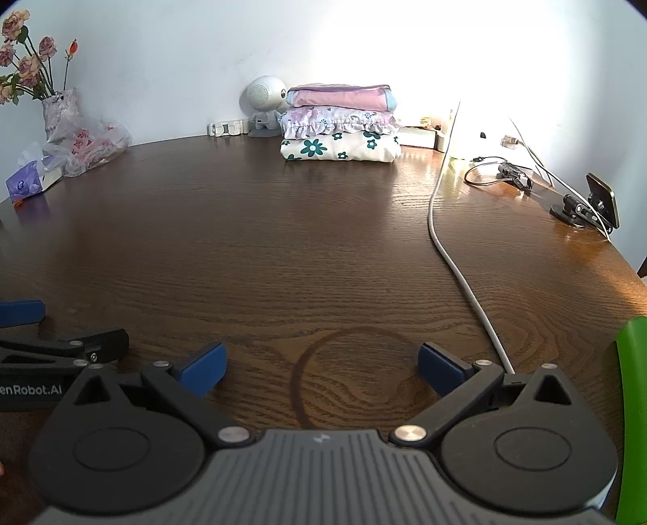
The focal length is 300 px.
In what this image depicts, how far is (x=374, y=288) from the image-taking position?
20.6 cm

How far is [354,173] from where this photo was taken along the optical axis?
384 millimetres

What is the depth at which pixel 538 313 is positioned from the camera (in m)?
0.183

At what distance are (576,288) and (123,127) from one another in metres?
0.981

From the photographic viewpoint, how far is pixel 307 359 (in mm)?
159

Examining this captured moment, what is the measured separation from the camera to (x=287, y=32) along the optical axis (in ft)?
1.606

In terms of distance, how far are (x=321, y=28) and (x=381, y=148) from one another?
13.87 inches

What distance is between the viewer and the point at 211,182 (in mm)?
370

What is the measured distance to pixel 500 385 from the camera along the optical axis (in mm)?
77

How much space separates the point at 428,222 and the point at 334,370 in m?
0.184

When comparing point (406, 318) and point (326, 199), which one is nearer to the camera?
point (406, 318)

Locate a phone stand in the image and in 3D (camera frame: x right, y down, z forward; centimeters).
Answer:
(574, 204), at (33.3, -9.3, 29.6)

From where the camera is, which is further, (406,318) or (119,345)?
(406,318)

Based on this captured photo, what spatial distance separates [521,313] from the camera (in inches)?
7.21

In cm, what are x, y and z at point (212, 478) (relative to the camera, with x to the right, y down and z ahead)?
(-2.0, 3.5, 4.1)

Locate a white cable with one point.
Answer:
(449, 260)

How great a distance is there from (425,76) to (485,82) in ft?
0.445

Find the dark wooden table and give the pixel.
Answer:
(263, 242)

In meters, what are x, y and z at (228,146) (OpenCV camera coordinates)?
(-0.184, -0.245, 0.523)

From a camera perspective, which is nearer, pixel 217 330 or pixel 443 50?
pixel 217 330
